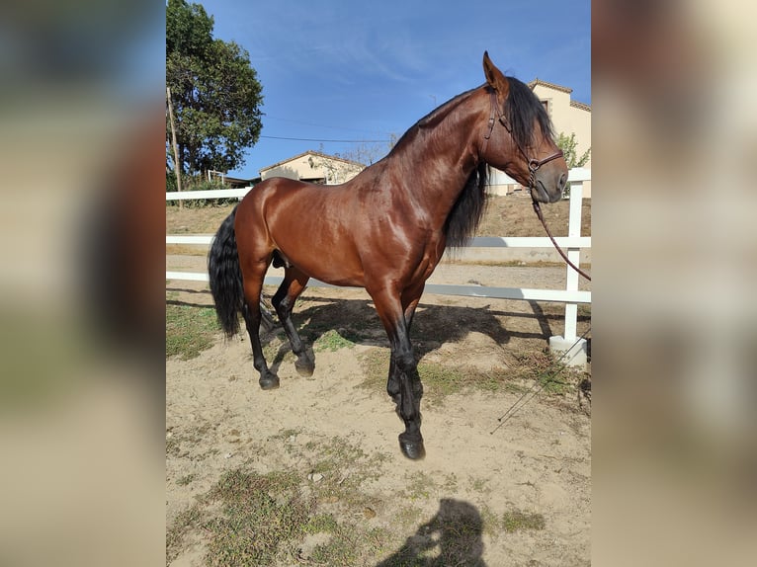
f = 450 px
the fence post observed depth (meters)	3.2
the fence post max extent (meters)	1.3
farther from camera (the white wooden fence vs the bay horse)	white wooden fence
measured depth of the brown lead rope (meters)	2.4
